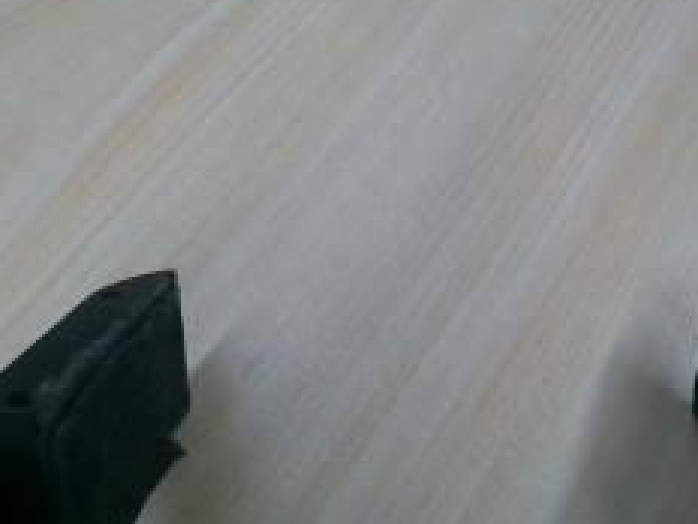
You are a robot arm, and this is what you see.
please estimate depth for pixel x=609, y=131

Depth: 0.127m.

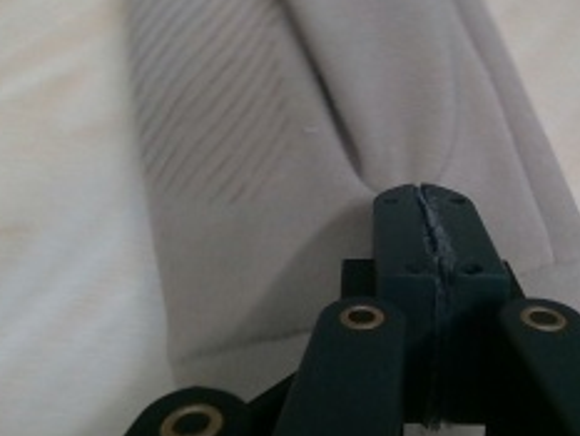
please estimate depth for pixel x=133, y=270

Depth: 0.118m.

